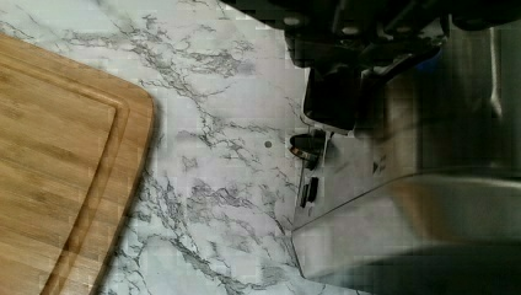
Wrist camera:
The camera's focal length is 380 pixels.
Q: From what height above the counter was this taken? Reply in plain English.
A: The camera is at 0.280 m.
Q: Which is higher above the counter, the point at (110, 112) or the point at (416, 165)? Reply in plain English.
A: It's the point at (416, 165).
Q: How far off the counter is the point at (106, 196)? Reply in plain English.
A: It's 0.019 m up.
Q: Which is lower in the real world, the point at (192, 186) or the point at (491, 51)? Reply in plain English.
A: It's the point at (192, 186).
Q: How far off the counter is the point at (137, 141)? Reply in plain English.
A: Its height is 0.019 m.
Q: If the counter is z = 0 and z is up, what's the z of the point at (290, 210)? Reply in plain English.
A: Its height is 0.000 m.
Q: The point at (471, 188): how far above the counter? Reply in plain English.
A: Its height is 0.173 m.
